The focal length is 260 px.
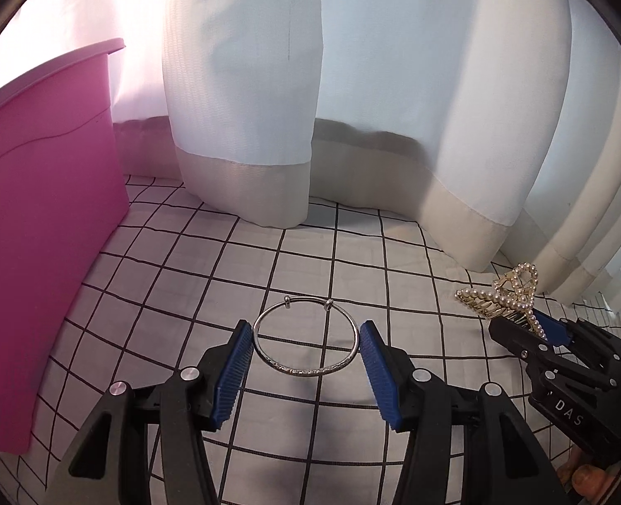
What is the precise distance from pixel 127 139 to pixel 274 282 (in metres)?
0.262

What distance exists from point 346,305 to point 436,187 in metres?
0.140

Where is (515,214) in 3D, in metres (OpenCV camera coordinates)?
(0.183, -0.036, 0.171)

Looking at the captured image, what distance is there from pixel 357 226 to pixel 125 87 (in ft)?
1.043

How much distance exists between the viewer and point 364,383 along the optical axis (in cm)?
15.0

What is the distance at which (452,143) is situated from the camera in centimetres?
17.4

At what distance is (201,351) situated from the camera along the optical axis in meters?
0.151

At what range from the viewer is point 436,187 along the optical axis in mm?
215

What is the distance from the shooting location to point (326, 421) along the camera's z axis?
131 millimetres

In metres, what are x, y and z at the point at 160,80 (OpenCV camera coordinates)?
(-0.156, -0.184, 0.187)

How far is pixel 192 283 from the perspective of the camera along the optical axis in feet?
0.606

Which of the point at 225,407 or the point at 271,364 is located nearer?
the point at 225,407

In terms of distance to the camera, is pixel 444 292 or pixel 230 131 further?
pixel 444 292

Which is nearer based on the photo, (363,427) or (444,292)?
(363,427)

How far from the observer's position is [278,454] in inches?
4.46

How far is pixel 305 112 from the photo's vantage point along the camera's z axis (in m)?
0.168

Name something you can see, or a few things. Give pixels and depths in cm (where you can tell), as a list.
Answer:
- pink box (36, 233)
- white grid-patterned cloth (306, 274): 20.5 cm

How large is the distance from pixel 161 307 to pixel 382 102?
0.257 meters
